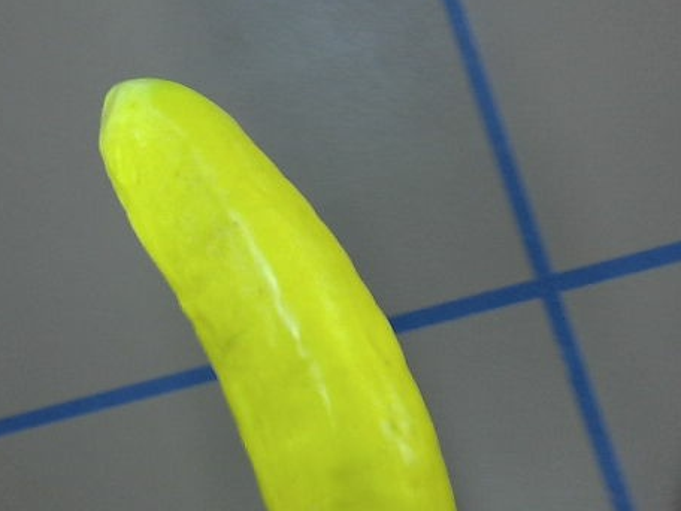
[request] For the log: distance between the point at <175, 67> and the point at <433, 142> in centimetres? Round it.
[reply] 17 cm
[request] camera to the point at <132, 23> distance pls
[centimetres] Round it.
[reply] 43 cm
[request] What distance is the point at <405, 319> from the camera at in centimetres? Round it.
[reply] 39 cm
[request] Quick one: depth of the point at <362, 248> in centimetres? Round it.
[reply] 40 cm
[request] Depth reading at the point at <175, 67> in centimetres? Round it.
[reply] 42 cm
